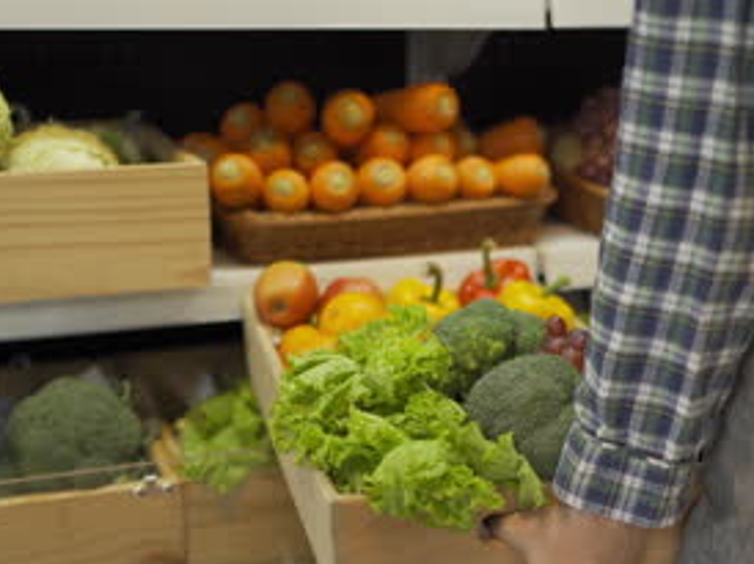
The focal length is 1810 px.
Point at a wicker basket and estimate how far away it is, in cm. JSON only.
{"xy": [381, 229], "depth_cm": 192.1}
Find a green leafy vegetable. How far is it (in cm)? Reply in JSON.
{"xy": [397, 427], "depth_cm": 147.3}
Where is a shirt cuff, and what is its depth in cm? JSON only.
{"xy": [623, 482], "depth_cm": 133.0}
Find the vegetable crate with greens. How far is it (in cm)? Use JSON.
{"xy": [422, 449], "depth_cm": 140.5}
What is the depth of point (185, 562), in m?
1.742
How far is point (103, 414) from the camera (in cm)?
175.4
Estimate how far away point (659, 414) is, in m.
1.309
